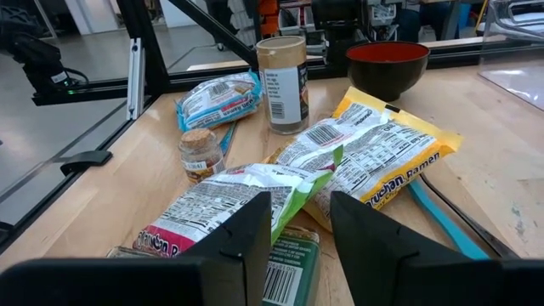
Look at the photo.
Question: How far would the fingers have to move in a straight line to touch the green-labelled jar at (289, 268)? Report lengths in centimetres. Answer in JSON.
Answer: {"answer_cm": 6.4}

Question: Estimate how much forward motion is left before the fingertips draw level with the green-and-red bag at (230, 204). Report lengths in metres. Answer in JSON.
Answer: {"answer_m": 0.052}

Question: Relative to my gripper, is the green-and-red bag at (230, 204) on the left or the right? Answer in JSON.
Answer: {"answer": "left"}

